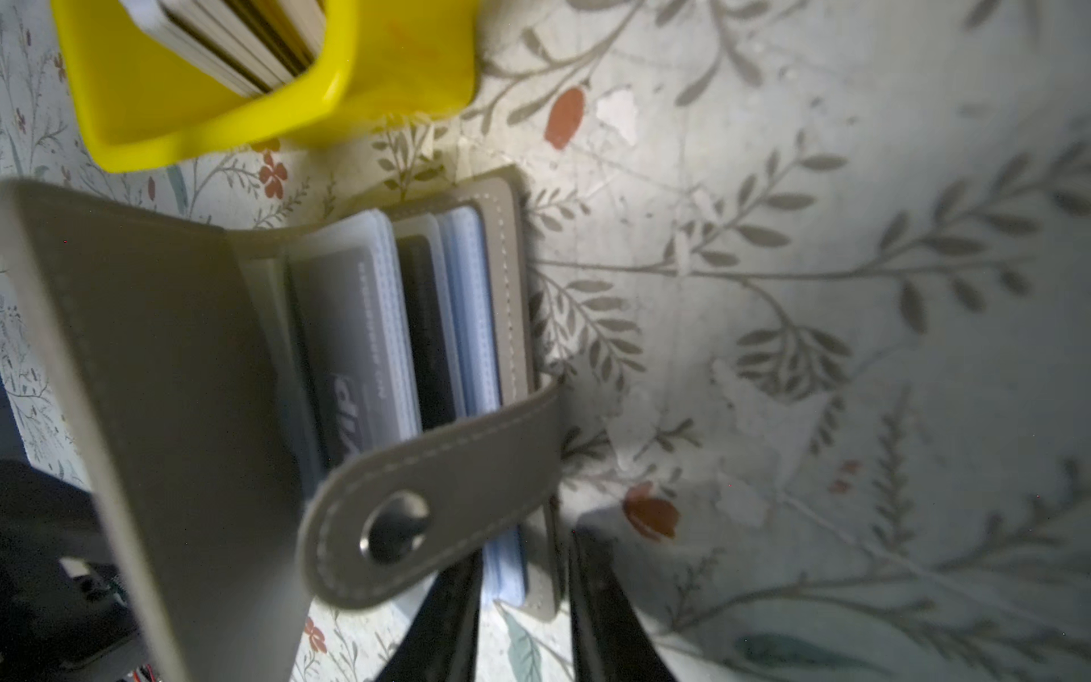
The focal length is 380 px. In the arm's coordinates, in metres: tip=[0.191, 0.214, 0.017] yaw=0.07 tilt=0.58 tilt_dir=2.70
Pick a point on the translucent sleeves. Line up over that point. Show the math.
Translucent sleeves: pixel (378, 330)
Where the gripper would land: (529, 541)
Offset right in the picture ≈ -0.034 m
Offset up in the picture ≈ 0.050 m
Picture right, in the arm's axes = (cos(yaw), sin(yaw)) = (cos(0.07), sin(0.07)) = (0.998, 0.070)
Picture up, in the arm's axes = (-sin(yaw), cos(yaw)) = (-0.070, 0.998)
Move = offset right × picture right + offset up × picture up = -0.034 × (0.998, 0.070) + 0.050 × (-0.070, 0.998) = (-0.037, 0.048) m
Target = tip + move = (0.191, 0.214) + (-0.037, 0.048) = (0.154, 0.262) m
Length of the move = √((-0.037)² + 0.048²) = 0.061 m
Lined up before moving (within 0.02 m)? 0.061 ≥ 0.02, so no
